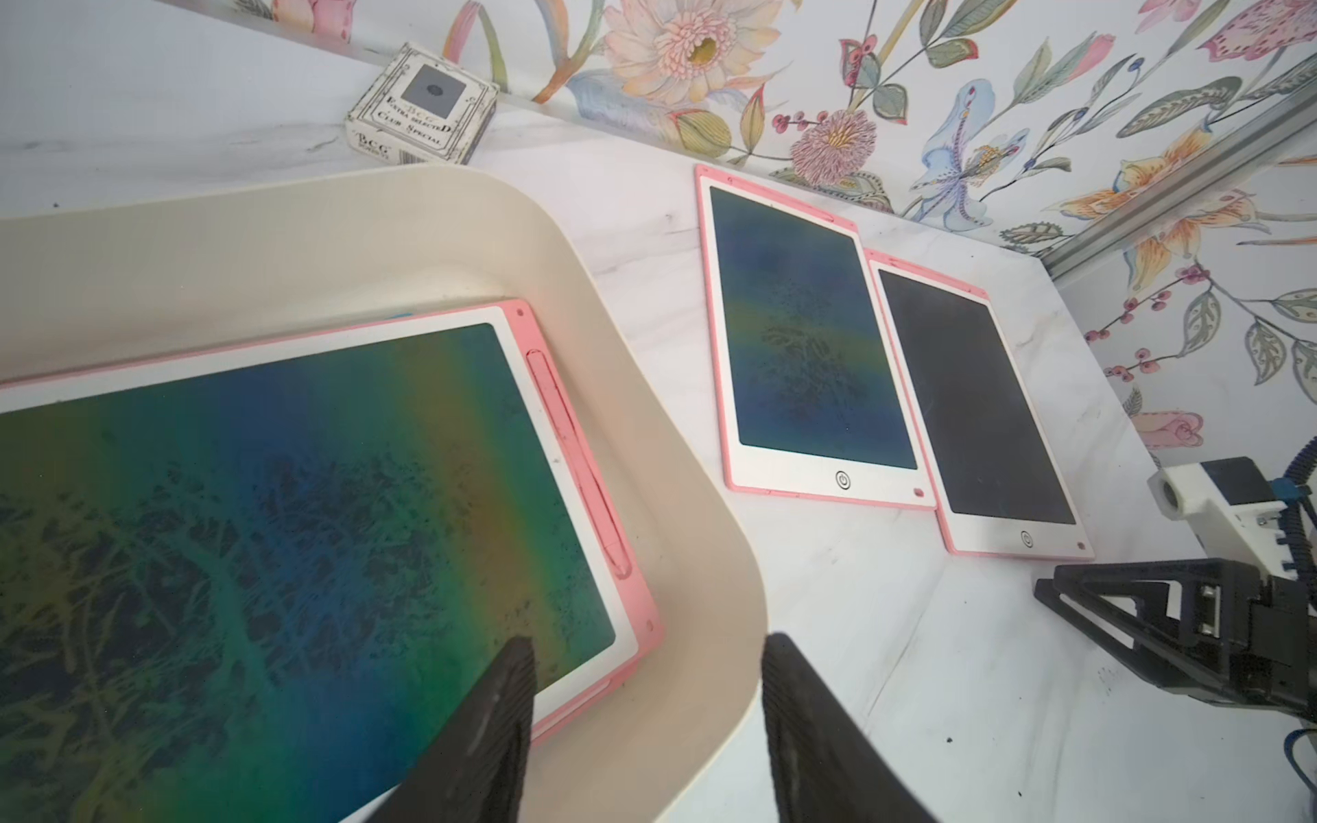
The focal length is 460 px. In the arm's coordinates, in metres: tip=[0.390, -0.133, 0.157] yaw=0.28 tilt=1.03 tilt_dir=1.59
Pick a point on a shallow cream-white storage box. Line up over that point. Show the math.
Shallow cream-white storage box: pixel (130, 281)
Going straight down, the gripper lands at: (530, 668)
Error right in the picture ≈ -0.171 m
Error up in the picture ≈ 0.120 m
Picture right, in the arm's axes = (cos(yaw), sin(yaw)) = (cos(0.28), sin(0.28)) = (0.961, 0.276)
Picture up, in the arm's axes = (-sin(yaw), cos(yaw)) = (-0.276, 0.961)
Move = error right · picture right + error up · picture up = -0.171 · (0.961, 0.276) + 0.120 · (-0.276, 0.961) = (-0.197, 0.068) m
New position = tip + move = (0.390, -0.133) + (-0.197, 0.068) = (0.193, -0.065) m
Distance to move = √((-0.197)² + 0.068²) = 0.208 m
Already lined up (within 0.02 m)? 0.208 ≥ 0.02, so no
